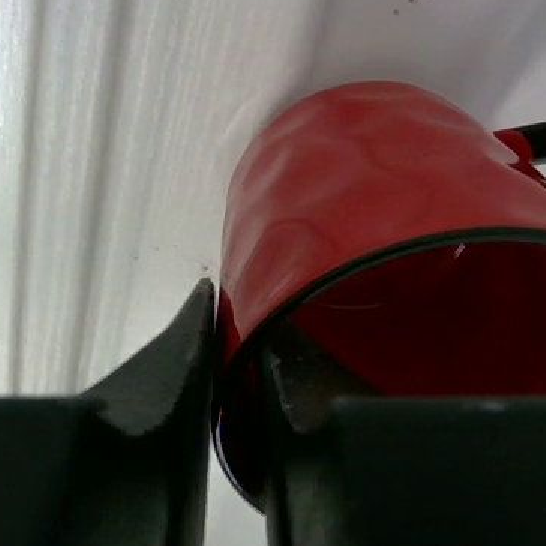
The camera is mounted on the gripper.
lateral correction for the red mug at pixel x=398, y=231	right
